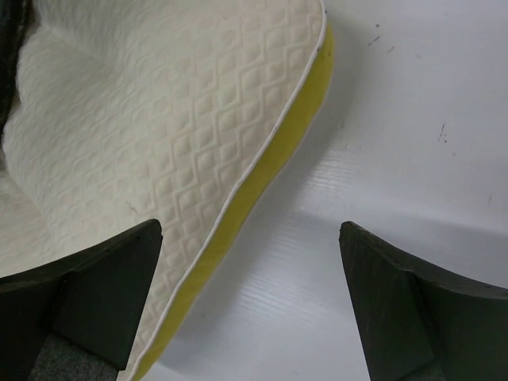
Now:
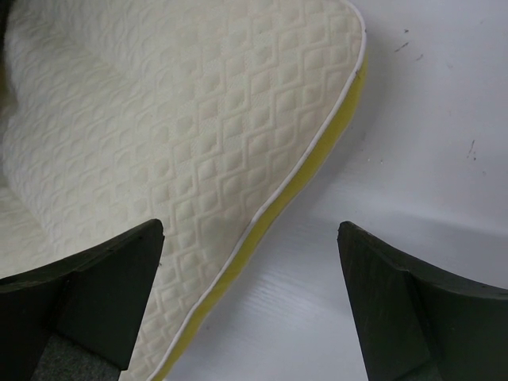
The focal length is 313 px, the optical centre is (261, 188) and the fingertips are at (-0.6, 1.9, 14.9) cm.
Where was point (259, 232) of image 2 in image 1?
[240, 210]
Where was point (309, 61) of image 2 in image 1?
[270, 40]
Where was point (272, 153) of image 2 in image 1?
[241, 128]
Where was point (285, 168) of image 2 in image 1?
[255, 143]
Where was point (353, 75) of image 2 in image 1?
[315, 53]
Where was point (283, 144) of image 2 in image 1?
[251, 119]
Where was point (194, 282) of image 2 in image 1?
[176, 257]
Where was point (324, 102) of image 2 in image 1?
[287, 79]
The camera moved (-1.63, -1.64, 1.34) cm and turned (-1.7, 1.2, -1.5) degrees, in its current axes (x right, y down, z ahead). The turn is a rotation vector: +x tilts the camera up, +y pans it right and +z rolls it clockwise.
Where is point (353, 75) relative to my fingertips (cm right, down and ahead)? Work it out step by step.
In image 1: (315, 53)
Lens distortion: small
With the camera's turn undone = (315, 53) rotated by (1.7, -1.2, 1.5) degrees = (313, 44)
Disparity in x = 313 - 353 = -40 px
Pixels from centre = 313 - 261 = 52 px
Depth = (focal length * move right - pixels from centre * move ahead) / disparity = (313 * (-1.63) - 52 * 1.34) / (-40) = (-510.19 - 69.68) / (-40) = -579.87 / (-40) = 14.5 cm
Right of the camera = (x - centre x) * depth / focal length = (353 - 261) * 14.5 / 313 = 4.3 cm
Down from the camera = (y - centre y) * depth / focal length = (75 - 188) * 14.5 / 313 = -5.2 cm
Offset = (right, down, depth) - fingertips = (4.3, -5.2, 14.5) - (-0.6, 1.9, 14.9) = (4.9, -7.1, -0.4) cm
Between the fingers? no
